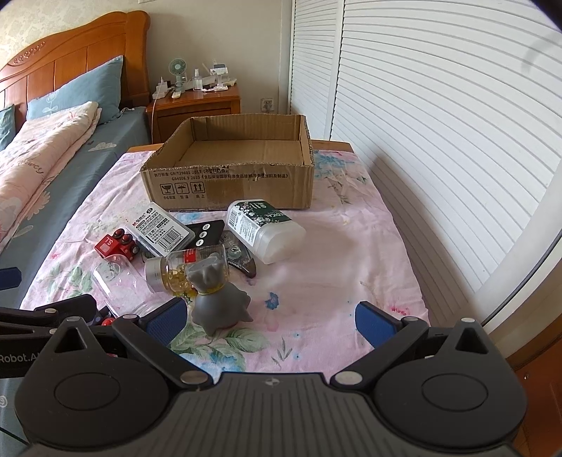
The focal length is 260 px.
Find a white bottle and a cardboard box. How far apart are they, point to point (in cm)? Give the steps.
White bottle: pixel (268, 232), depth: about 28.4 cm
Cardboard box: pixel (270, 151), depth: about 50.5 cm
Gap in the image plane: about 17.0 cm
Depth gap = 50.5 - 28.4 = 22.1 cm
Total distance = sqrt(gap in the image plane^2 + depth gap^2) = sqrt(17.0^2 + 22.1^2) = 27.9 cm
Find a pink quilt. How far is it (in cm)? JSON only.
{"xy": [352, 259], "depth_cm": 32.1}
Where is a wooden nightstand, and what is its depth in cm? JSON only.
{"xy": [194, 103], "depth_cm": 109.3}
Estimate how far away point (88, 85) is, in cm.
90.2
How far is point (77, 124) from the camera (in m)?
0.807
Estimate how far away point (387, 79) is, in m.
0.489
